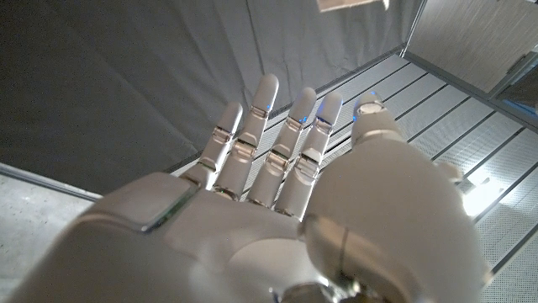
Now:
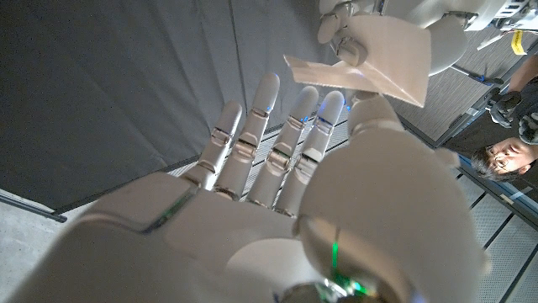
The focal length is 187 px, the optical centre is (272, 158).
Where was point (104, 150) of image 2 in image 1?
[141, 141]
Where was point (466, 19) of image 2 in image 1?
out of view
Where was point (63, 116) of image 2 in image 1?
[102, 113]
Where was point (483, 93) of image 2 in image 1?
out of view
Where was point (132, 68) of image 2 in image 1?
[152, 57]
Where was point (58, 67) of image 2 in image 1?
[90, 67]
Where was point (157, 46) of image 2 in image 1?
[172, 30]
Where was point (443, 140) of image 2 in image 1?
[499, 89]
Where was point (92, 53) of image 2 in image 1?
[115, 47]
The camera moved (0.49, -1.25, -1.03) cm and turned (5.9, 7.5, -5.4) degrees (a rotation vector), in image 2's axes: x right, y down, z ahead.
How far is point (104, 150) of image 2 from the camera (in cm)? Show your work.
Same point in image 1: (141, 141)
Lens distortion: small
Without the rotation = (141, 141) rotated by (-5.9, -7.5, 5.4) degrees = (103, 145)
Shift in y = 145 - 150 = -5 px, too small to triangulate
Estimated depth ≈ 58.6 cm
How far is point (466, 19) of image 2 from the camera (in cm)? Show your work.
Same point in image 1: out of view, so can't triangulate
Estimated depth ≈ 17.2 cm
